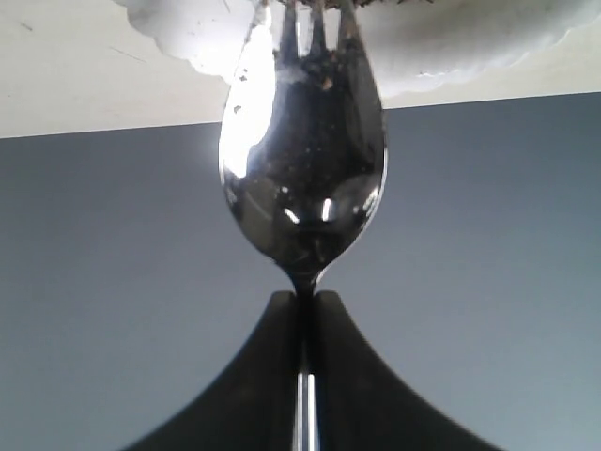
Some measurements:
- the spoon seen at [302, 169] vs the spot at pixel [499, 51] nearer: spoon seen at [302, 169]
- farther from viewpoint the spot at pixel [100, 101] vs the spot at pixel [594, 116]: spot at pixel [594, 116]
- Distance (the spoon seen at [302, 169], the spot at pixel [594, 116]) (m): 0.710
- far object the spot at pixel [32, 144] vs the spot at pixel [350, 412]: spot at pixel [32, 144]
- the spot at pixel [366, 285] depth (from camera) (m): 0.654
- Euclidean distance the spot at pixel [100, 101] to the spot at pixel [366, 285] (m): 0.428
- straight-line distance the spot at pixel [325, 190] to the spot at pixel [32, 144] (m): 0.696
